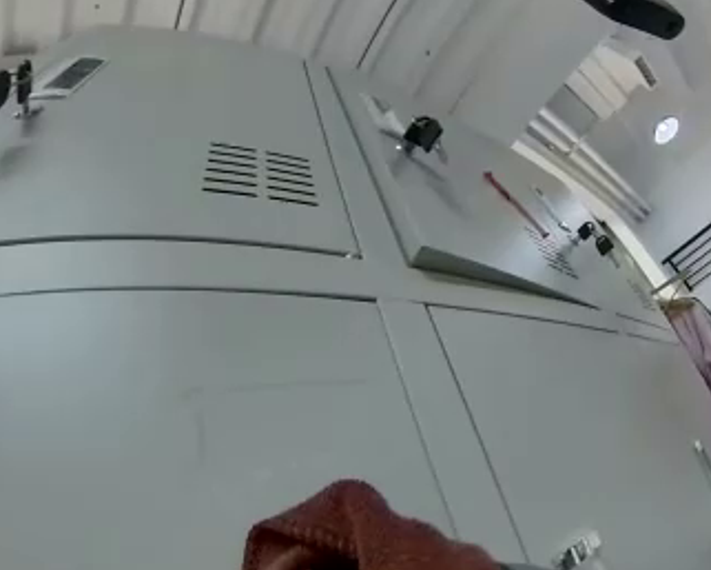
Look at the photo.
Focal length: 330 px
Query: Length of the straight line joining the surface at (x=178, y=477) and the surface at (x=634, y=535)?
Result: Looks like 228 mm.
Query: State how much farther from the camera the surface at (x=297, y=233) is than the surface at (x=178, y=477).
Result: Roughly 97 mm.
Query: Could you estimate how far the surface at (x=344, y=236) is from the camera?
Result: I'd estimate 196 mm.
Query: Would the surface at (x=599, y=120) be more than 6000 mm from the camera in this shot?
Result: no
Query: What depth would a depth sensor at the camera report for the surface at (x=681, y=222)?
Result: Roughly 3805 mm from the viewpoint.
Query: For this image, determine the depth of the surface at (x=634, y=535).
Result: Approximately 109 mm.
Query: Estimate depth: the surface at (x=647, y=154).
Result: Looks like 3952 mm.
